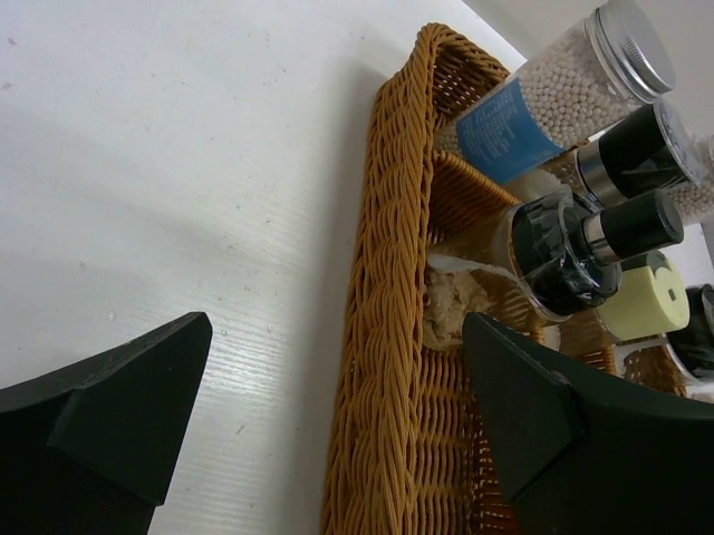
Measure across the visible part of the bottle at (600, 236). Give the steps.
True size ≈ 9.7 cm
Edges: (482, 287), (673, 206)
Size in pixels = sqrt((673 - 482)^2 + (287 - 206)^2) = 207 px
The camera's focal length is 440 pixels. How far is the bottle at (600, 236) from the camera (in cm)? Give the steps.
Distance = focal length * true size / size in pixels = 440 * 9.7 / 207 = 20.6 cm
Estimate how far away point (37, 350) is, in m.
0.166
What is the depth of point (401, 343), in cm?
19.2
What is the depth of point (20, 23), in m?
0.202
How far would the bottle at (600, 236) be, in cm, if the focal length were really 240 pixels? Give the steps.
Distance = focal length * true size / size in pixels = 240 * 9.7 / 207 = 11.2 cm
